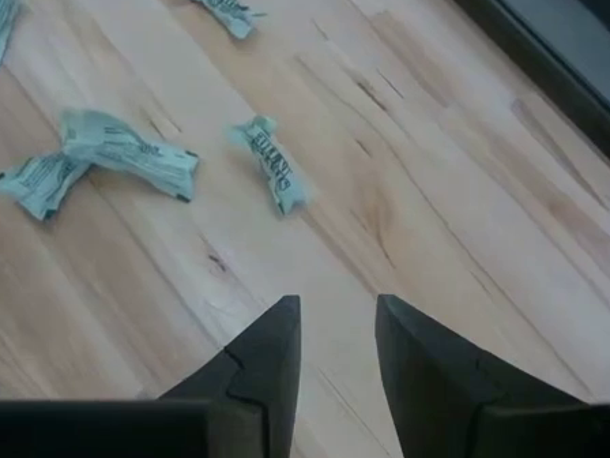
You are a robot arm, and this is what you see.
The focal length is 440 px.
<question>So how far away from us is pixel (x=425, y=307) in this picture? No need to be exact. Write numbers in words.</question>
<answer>twenty-four centimetres</answer>
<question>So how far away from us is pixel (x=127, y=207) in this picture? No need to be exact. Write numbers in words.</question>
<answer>twenty-one centimetres</answer>
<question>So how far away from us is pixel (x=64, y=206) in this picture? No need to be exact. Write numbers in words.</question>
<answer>twenty centimetres</answer>
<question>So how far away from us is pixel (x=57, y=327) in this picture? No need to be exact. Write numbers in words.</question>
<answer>eighteen centimetres</answer>
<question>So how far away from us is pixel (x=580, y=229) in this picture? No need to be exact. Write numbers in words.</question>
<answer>thirty centimetres</answer>
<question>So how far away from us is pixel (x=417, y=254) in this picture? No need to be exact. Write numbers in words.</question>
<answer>twenty-five centimetres</answer>
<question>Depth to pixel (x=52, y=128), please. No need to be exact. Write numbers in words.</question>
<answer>twenty-two centimetres</answer>
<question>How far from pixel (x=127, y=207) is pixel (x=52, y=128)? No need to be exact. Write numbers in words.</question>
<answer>six centimetres</answer>
